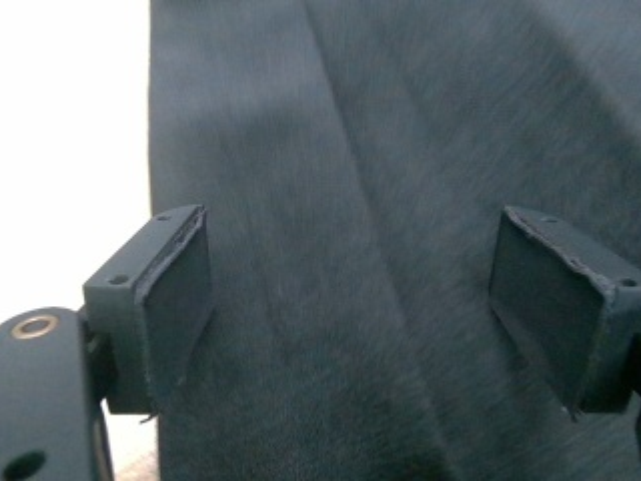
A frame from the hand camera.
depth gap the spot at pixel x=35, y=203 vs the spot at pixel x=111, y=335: 64 millimetres
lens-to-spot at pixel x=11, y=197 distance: 138 millimetres
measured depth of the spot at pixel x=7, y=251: 131 millimetres
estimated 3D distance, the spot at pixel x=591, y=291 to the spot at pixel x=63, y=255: 135 millimetres
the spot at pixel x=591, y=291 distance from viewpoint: 72 millimetres
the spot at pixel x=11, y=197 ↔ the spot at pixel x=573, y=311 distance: 158 millimetres
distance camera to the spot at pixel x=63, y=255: 129 millimetres
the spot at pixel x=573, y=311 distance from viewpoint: 76 millimetres
